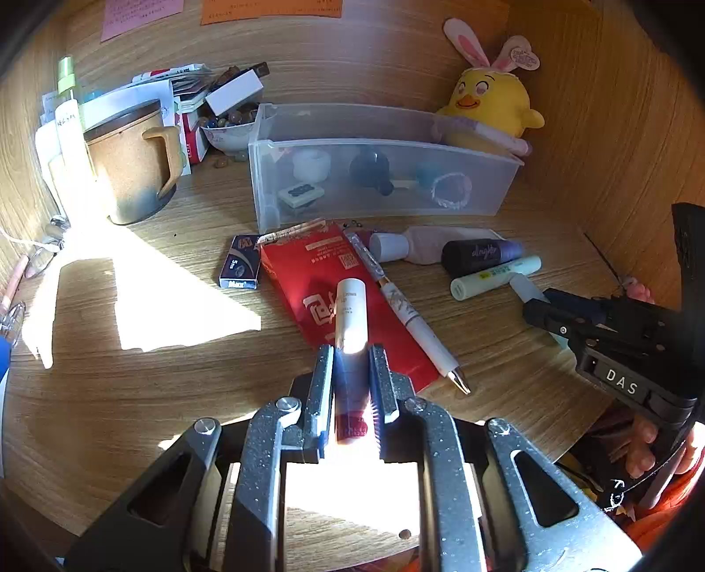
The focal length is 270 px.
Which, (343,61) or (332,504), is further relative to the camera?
(343,61)

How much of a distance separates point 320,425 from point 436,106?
1.737 feet

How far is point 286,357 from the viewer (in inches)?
5.56

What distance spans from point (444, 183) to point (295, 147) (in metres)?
0.135

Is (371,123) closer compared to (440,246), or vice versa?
(440,246)

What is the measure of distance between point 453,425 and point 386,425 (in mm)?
19

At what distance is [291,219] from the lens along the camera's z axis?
0.216 meters

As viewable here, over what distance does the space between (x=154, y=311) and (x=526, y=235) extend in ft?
1.163

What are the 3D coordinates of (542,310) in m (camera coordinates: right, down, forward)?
(0.130, 0.018, 0.152)

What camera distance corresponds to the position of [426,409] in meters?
0.072

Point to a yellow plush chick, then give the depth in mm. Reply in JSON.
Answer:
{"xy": [489, 106], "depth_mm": 294}

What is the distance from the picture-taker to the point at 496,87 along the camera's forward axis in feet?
0.914

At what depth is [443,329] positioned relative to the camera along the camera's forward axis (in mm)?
163

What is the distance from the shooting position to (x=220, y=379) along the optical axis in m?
0.127

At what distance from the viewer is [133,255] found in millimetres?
181

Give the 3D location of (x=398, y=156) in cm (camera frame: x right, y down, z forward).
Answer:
(3.5, -9.9, 19.2)

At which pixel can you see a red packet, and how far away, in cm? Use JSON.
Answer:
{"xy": [304, 282], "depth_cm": 15.6}

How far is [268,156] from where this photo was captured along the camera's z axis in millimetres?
165

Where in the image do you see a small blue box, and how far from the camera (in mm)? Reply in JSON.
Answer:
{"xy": [240, 269], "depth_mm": 173}

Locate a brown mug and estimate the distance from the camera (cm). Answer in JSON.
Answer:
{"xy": [132, 172], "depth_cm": 17.2}
